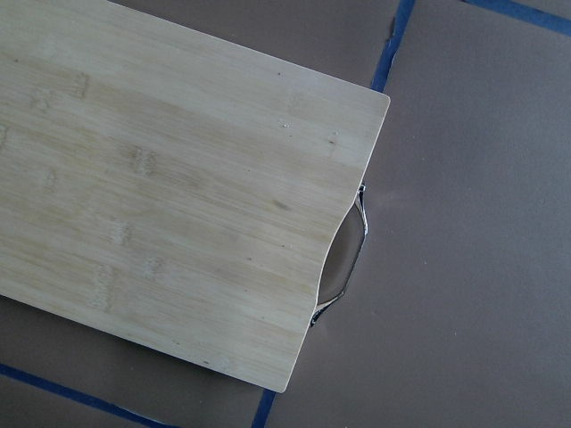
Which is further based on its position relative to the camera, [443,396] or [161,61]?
[443,396]

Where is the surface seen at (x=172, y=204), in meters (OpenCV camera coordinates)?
(-0.086, -0.006, 0.310)

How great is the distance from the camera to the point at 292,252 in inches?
12.20

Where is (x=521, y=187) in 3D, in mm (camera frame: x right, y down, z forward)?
(176, -19, 309)

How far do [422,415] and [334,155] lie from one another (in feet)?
0.723

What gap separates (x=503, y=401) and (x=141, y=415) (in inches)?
11.61

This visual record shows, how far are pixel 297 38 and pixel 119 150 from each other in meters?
0.156

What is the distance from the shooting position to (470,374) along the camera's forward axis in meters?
0.327

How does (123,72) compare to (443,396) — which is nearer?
(123,72)

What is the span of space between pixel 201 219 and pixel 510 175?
234 mm

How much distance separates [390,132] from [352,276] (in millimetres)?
114

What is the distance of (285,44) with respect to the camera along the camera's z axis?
30.5 cm

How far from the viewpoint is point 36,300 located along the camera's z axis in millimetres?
324

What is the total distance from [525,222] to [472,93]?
4.16 inches

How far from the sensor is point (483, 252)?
0.316m

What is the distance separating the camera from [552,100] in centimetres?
30.1

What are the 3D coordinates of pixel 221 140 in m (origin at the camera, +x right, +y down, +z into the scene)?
(-0.048, -0.053, 0.304)

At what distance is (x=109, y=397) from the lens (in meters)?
0.343

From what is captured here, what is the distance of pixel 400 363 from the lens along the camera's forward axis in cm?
32.8

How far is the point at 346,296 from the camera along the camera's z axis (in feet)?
1.064
